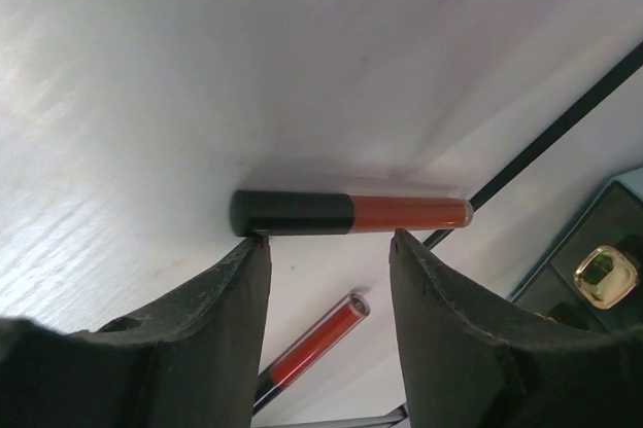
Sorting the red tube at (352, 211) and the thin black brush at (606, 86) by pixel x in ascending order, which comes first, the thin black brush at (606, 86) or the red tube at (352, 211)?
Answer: the red tube
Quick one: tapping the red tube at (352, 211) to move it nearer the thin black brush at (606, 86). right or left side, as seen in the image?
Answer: left
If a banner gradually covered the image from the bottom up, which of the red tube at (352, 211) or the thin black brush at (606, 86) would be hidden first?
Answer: the red tube
